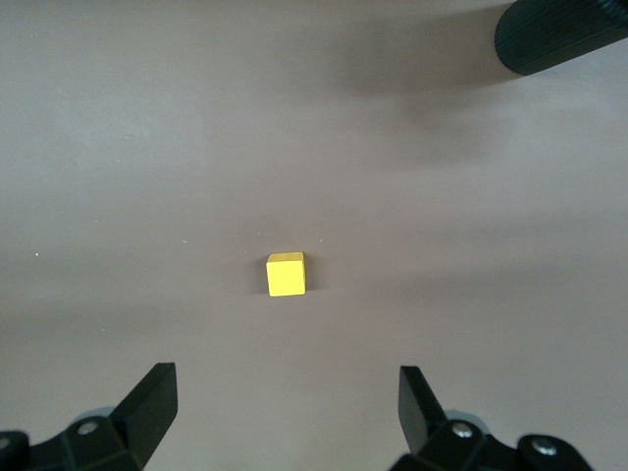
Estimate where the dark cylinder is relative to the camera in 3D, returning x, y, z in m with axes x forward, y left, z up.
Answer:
(0.401, -0.241, 0.216)
